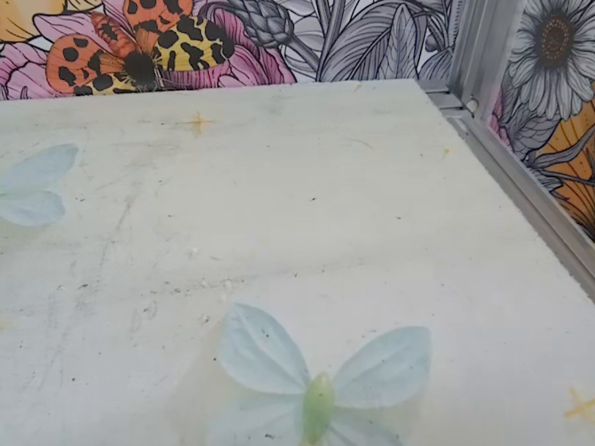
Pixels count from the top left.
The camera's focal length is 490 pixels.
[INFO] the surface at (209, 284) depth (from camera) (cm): 26.7
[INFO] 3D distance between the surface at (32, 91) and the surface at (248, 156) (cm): 21.2
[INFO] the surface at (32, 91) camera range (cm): 43.3
